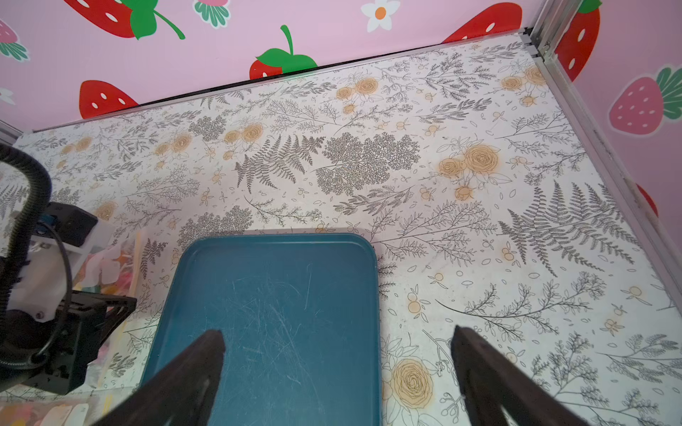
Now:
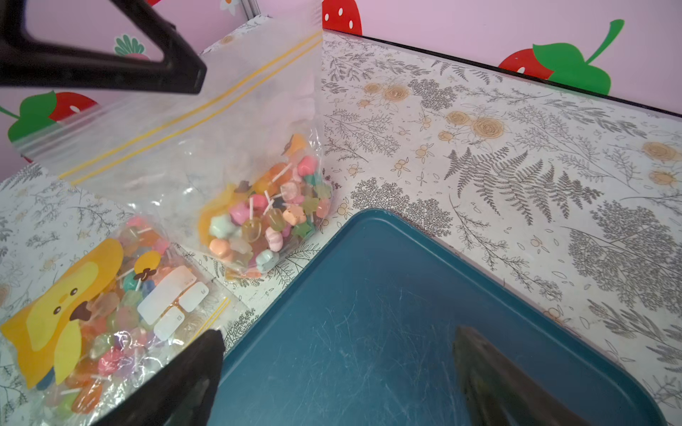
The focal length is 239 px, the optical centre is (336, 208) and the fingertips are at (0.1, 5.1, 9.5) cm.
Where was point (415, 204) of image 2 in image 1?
[225, 218]
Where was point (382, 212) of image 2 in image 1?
[203, 240]
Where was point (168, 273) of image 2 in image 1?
[40, 424]
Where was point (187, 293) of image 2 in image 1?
[68, 421]
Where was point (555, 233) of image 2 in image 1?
[308, 178]
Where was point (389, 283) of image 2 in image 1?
[223, 283]
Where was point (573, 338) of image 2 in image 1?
[328, 235]
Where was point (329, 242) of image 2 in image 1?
[170, 290]
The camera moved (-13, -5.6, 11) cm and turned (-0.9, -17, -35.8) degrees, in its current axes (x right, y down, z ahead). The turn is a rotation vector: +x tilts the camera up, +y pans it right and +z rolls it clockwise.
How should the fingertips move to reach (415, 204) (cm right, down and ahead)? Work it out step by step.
Match in image 1: (225, 218)
Lens distortion: small
Corrected for the turn = (225, 218) rotated by (0.9, 17, 35.8) degrees = (313, 173)
Shift in x = 313 - 415 = -102 px
Pixels from centre = 313 - 336 = -23 px
Depth = (focal length * move right - pixels from centre * move ahead) / shift = (239 * (-13) - (-23) * 11) / (-102) = (-3107 - (-253)) / (-102) = -2854 / (-102) = 28.0 cm
Right of the camera = (x - centre x) * depth / focal length = (415 - 336) * 28.0 / 239 = 9.3 cm
Down from the camera = (y - centre y) * depth / focal length = (204 - 208) * 28.0 / 239 = -0.5 cm
Offset = (right, down, depth) - fingertips = (9.3, -0.5, 28.0) - (0.1, 5.1, 9.5) = (9.2, -5.6, 18.5) cm
Between the fingers? no
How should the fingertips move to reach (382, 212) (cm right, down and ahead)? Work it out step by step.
Match in image 1: (203, 240)
Lens distortion: small
Corrected for the turn = (203, 240) rotated by (0.9, 17, 35.8) degrees = (288, 178)
Shift in x = 288 - 382 = -94 px
Pixels from centre = 288 - 336 = -48 px
Depth = (focal length * move right - pixels from centre * move ahead) / shift = (239 * (-13) - (-48) * 11) / (-94) = (-3107 - (-528)) / (-94) = -2579 / (-94) = 27.4 cm
Right of the camera: about 5.3 cm
Down from the camera: about 0.3 cm
Offset = (right, down, depth) - fingertips = (5.3, 0.3, 27.4) - (0.1, 5.1, 9.5) = (5.2, -4.8, 17.9) cm
Between the fingers? no
